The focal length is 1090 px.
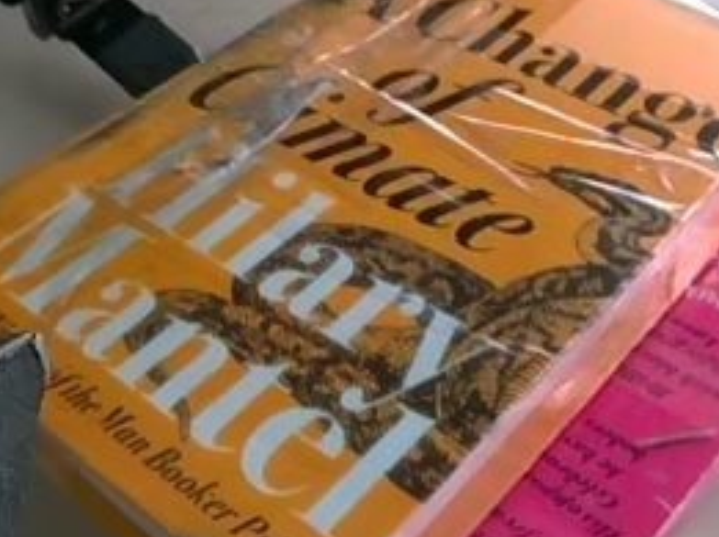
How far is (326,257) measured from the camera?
0.252 meters

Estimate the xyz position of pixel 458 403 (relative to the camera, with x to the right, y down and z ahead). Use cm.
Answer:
(2.0, 2.8, 22.5)

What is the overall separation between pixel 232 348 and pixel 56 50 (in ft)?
0.703

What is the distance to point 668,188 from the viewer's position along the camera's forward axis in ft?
0.879

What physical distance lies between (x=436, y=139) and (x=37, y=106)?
0.553 feet

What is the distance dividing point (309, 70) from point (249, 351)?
3.96 inches

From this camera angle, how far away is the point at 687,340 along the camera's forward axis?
10.44 inches

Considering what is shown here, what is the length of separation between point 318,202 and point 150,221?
41mm

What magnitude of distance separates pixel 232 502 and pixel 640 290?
0.349 ft

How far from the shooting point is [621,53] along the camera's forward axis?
1.000 feet

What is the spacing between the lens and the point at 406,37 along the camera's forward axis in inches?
12.30

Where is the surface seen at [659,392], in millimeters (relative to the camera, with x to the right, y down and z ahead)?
(69, 29, 255)

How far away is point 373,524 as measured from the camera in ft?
0.679

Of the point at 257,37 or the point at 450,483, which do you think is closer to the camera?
the point at 450,483

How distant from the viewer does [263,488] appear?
0.693ft

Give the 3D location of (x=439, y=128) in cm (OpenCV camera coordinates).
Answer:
(2.1, -3.7, 28.2)

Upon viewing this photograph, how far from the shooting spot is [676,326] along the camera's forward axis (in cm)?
26.8

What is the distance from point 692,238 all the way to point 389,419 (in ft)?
0.313

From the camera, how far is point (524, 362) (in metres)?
0.232
